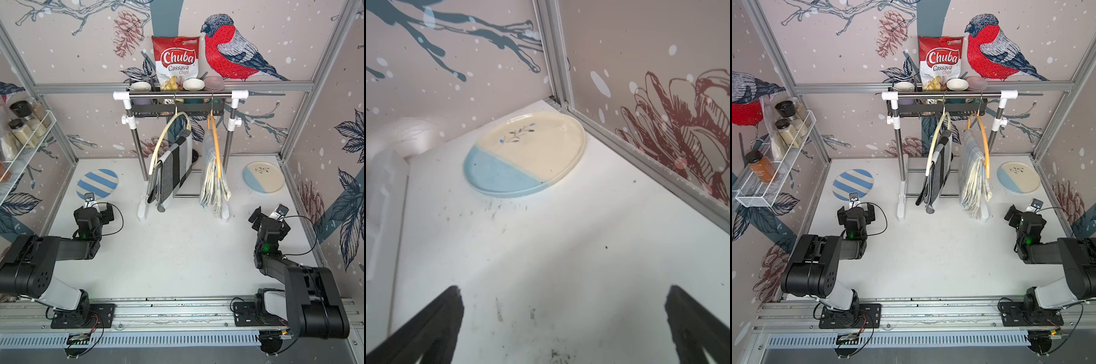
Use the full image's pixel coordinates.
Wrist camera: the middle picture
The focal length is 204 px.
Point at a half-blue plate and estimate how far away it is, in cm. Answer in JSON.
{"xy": [523, 154], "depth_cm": 33.9}
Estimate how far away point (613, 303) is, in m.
0.18
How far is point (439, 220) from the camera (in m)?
0.28
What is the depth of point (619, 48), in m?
0.31
